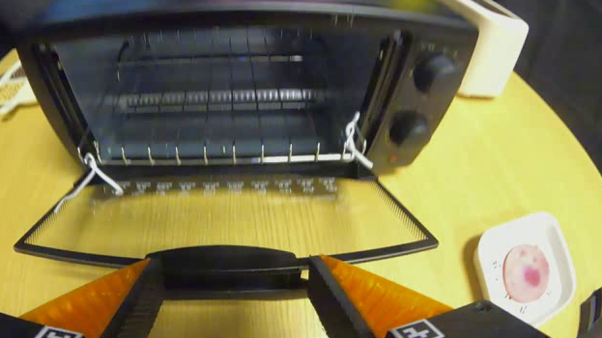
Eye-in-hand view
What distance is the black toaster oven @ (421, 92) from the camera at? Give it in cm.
The black toaster oven @ (421, 92) appears at a camera distance of 22.8 centimetres.
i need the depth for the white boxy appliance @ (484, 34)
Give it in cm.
Along the camera's viewing axis, the white boxy appliance @ (484, 34) is 36.3 centimetres out.
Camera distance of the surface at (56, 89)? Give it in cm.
Along the camera's viewing axis, the surface at (56, 89) is 15.5 centimetres out.
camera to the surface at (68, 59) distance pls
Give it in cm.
The camera is separated from the surface at (68, 59) by 15.5 centimetres.
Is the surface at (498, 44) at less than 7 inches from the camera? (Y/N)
N
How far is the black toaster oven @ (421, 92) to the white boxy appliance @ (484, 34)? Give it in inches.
The real-world distance between the black toaster oven @ (421, 92) and the white boxy appliance @ (484, 34) is approximately 10.5 inches.
